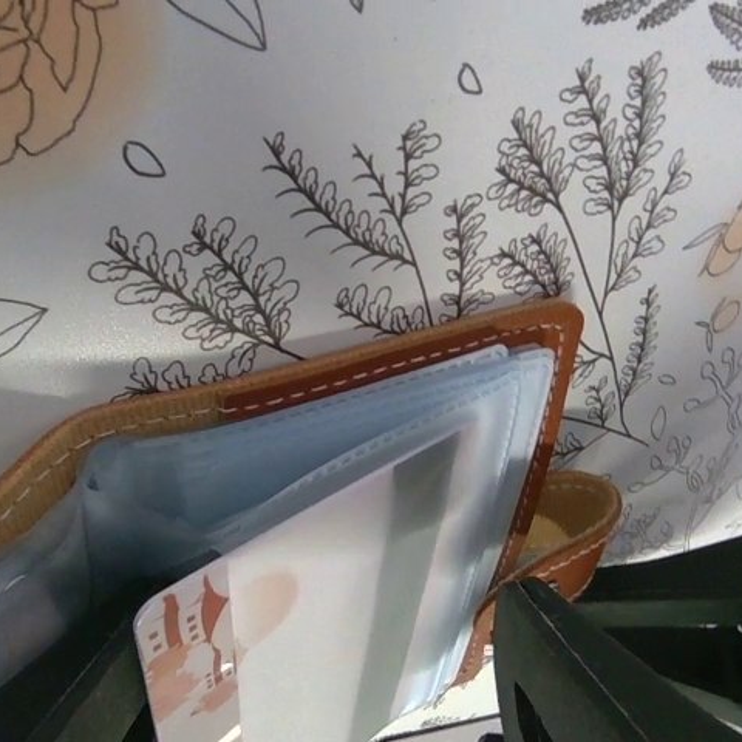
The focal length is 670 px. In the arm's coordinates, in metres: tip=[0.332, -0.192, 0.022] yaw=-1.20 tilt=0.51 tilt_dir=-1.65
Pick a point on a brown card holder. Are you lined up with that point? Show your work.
Brown card holder: pixel (568, 510)
Spot straight below the gripper: (324, 583)
Error right in the image ≈ 0.054 m
Error up in the image ≈ -0.017 m (measured in the arm's xy plane; from this camera angle, the point appears above the landing spot)
Image right, in the arm's axes = (cos(yaw), sin(yaw)) = (cos(-1.20), sin(-1.20)) = (0.362, -0.932)
Image up, in the arm's axes = (-sin(yaw), cos(yaw)) = (0.932, 0.362)
Move = error right × image right + error up × image up = 0.054 × (0.362, -0.932) + (-0.017) × (0.932, 0.362) = (0.004, -0.056) m
Goal = tip + move = (0.332, -0.192) + (0.004, -0.056) = (0.336, -0.248) m
Distance to move = √(0.004² + (-0.056)²) = 0.056 m
Lined up (within 0.02 m)? 0.056 ≥ 0.02, so no
